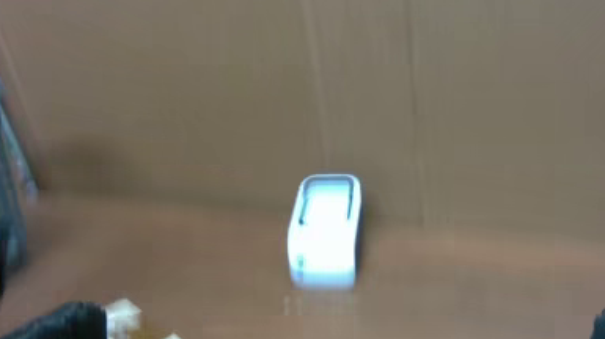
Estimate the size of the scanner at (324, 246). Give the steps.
Real size ~ 16.3 cm
Opposite edges: (324, 174), (324, 287)
Size in pixels = 287 - 174 = 113 px
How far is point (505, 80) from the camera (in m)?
0.635
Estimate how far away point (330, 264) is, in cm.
66.2
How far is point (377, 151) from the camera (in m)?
0.741
